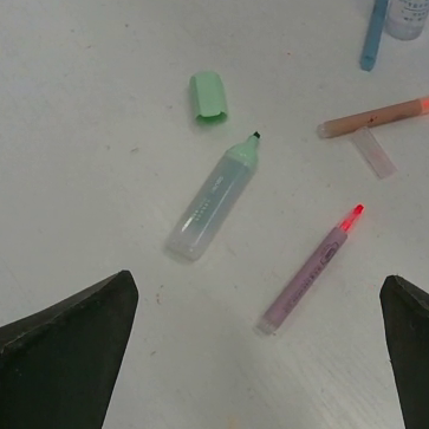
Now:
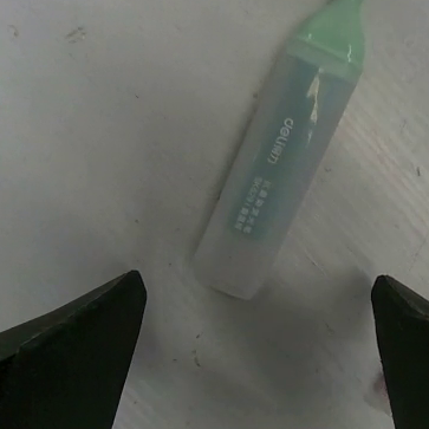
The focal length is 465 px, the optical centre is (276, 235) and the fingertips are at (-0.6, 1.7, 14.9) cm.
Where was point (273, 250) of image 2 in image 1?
[209, 236]
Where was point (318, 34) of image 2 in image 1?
[238, 150]
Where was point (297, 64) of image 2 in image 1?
[227, 159]
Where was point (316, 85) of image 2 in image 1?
[236, 167]
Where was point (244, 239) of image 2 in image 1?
[195, 224]
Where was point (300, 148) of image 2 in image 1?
[226, 190]
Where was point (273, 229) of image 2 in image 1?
[210, 224]
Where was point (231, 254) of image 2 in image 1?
[187, 233]
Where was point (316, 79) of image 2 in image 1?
[236, 165]
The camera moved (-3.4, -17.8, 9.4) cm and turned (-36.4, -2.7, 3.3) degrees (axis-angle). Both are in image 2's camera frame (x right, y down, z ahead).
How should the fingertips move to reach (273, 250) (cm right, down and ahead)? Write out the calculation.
In image 1: (209, 236)
Lens distortion: small
With the camera's turn undone = (209, 236) rotated by (36.4, 2.7, -3.3) degrees = (209, -100)
Shift in y = -100 - 250 = -350 px
Pixels from centre = -100 - 235 = -335 px
Depth = (focal length × move down - pixels from centre × move ahead) / shift = (465 × (-17.8) - (-335) × 9.4) / (-350) = (-8277 - (-3149)) / (-350) = -5128 / (-350) = 14.7 cm
Right of the camera = (x - centre x) × depth / focal length = (273 - 276) × 14.7 / 465 = -0.1 cm
Down from the camera = (y - centre y) × depth / focal length = (250 - 235) × 14.7 / 465 = 0.5 cm
From the fingertips = (right, down, depth) - fingertips = (-0.1, 0.5, 14.7) - (-0.6, 1.7, 14.9) = (0.5, -1.2, -0.2) cm
Would closing now pinch that exact spot? maybe
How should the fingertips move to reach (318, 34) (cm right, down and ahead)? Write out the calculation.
In image 1: (238, 150)
Lens distortion: small
With the camera's turn undone = (238, 150) rotated by (36.4, 2.7, -3.3) degrees = (231, -255)
Shift in y = -255 - 34 = -289 px
Pixels from centre = -255 - 235 = -490 px
Depth = (focal length × move down - pixels from centre × move ahead) / shift = (465 × (-17.8) - (-490) × 9.4) / (-289) = (-8277 - (-4606)) / (-289) = -3671 / (-289) = 12.7 cm
Right of the camera = (x - centre x) × depth / focal length = (318 - 276) × 12.7 / 465 = 1.1 cm
Down from the camera = (y - centre y) × depth / focal length = (34 - 235) × 12.7 / 465 = -5.5 cm
From the fingertips = (right, down, depth) - fingertips = (1.1, -5.5, 12.7) - (-0.6, 1.7, 14.9) = (1.7, -7.2, -2.2) cm
Would closing now pinch that exact spot? no
